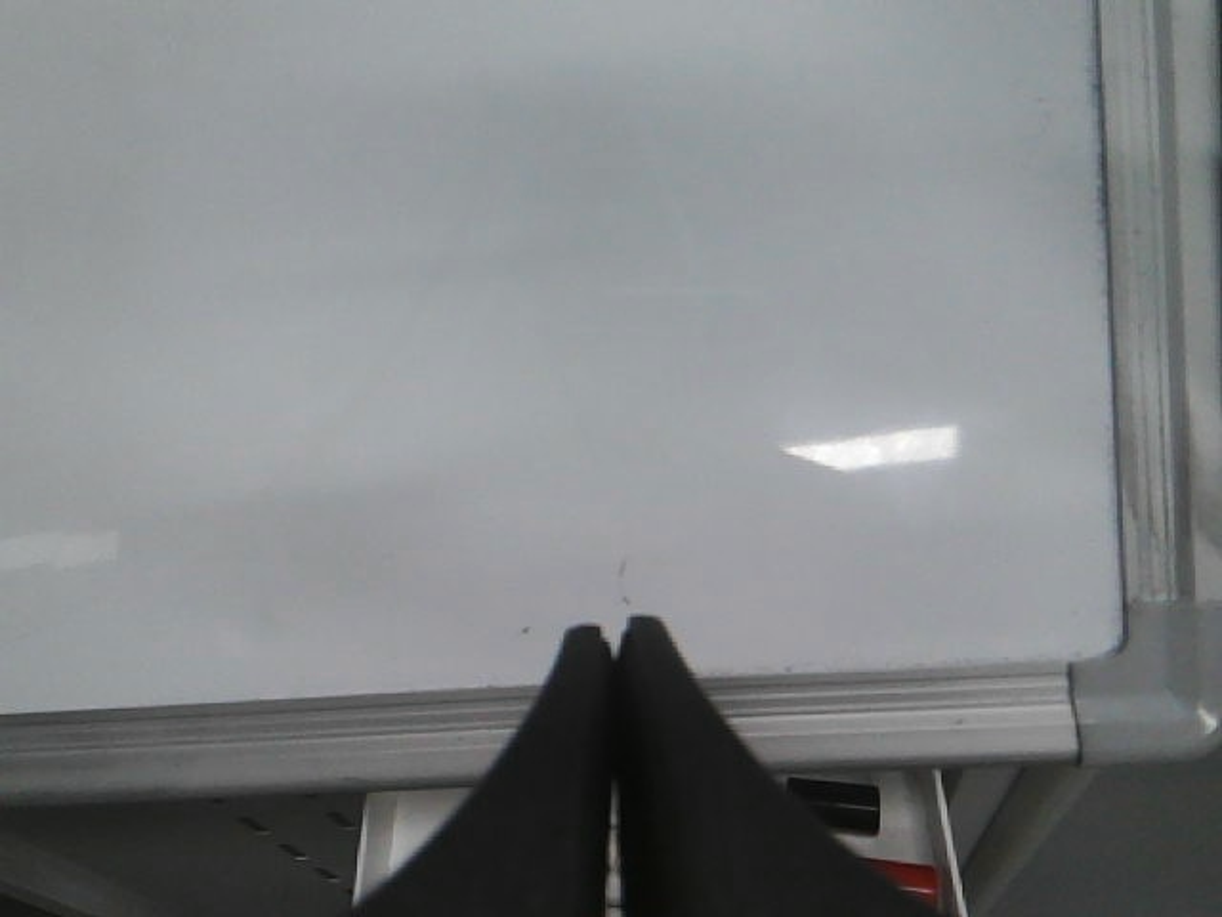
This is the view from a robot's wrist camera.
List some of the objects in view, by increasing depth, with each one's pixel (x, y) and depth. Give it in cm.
1. black cylindrical object: [842, 807], 31.8 cm
2. white drawer: [915, 826], 31.9 cm

